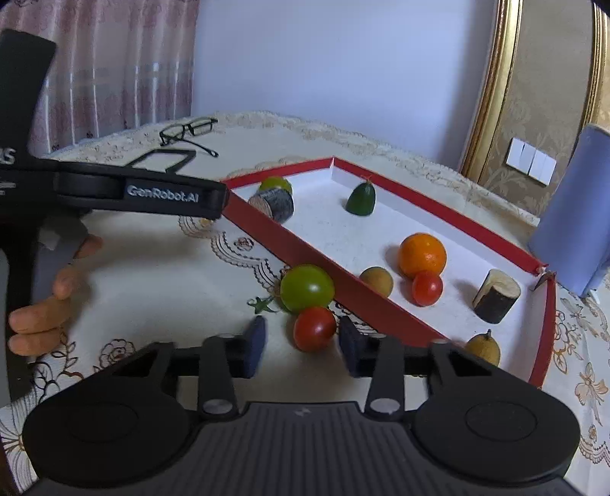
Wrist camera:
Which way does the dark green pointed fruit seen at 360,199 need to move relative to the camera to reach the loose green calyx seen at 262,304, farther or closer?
closer
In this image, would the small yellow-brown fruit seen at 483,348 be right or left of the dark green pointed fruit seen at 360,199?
right
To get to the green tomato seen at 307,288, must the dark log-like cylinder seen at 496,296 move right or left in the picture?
left
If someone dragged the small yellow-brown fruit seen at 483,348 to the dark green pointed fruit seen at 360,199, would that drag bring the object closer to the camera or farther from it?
farther
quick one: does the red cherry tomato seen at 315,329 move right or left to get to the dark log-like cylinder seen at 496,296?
right
